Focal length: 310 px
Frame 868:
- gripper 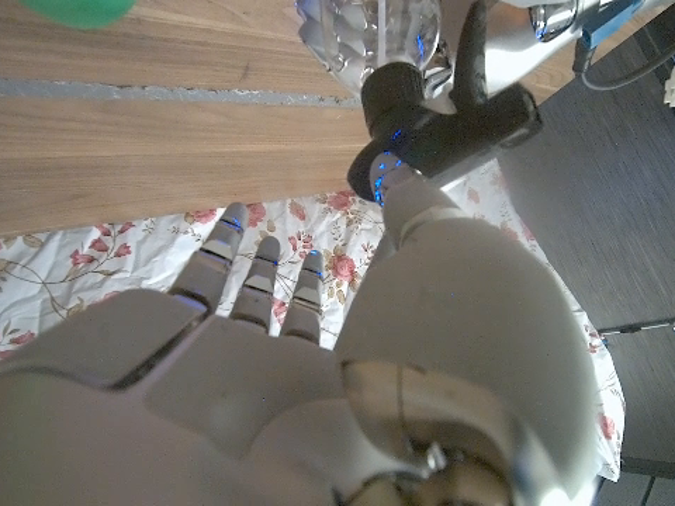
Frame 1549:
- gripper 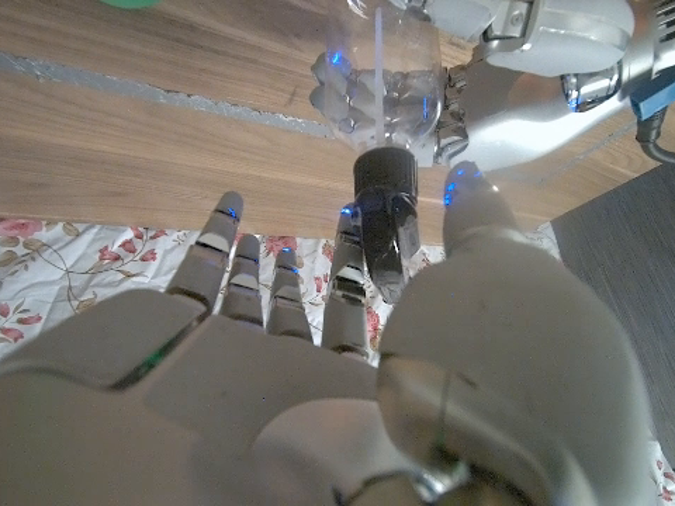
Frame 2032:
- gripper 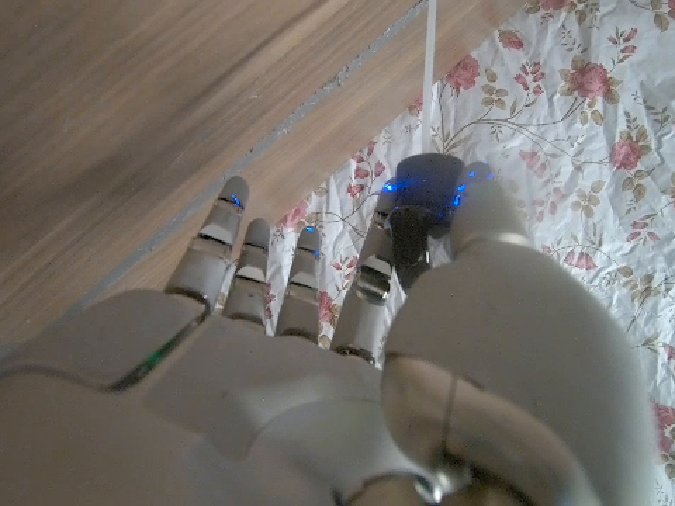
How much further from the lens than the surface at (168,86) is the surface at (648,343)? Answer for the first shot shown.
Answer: 47.1 in.
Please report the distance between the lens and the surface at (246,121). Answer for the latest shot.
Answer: 8.9 in.
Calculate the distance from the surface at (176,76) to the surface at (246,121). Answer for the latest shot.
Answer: 3.0 in.
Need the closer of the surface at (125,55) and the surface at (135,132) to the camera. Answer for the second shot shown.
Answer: The surface at (125,55).
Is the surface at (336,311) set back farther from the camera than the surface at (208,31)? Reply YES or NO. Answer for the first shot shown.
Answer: YES.
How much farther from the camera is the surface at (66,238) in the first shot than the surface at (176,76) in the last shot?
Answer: 12.0 in.
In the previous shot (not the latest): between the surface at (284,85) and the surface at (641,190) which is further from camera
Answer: The surface at (641,190).
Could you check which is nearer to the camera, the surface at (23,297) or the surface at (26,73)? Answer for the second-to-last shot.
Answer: The surface at (26,73).
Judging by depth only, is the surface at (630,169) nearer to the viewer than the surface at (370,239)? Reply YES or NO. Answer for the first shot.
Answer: NO.
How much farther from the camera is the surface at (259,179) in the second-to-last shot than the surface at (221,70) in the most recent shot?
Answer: 10.4 in.
